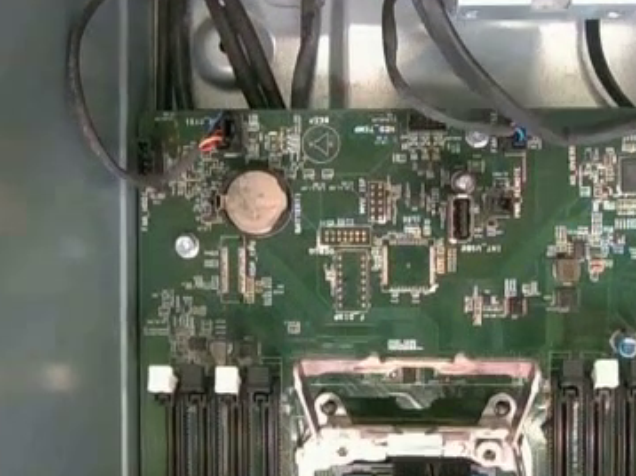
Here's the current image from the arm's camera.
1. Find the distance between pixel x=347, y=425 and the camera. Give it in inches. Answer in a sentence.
The distance from the camera to pixel x=347, y=425 is 8.7 inches.
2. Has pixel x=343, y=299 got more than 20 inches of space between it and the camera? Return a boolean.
False
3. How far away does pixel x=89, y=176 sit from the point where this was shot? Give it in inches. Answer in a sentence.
Pixel x=89, y=176 appears at a camera distance of 8.3 inches.
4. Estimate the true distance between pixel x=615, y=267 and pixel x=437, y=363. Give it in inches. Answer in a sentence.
The direct distance between pixel x=615, y=267 and pixel x=437, y=363 works out to 2.6 inches.
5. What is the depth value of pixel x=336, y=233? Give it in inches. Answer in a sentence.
The camera sees pixel x=336, y=233 at a depth of 9.0 inches.
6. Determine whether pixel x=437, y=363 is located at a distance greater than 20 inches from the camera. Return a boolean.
False
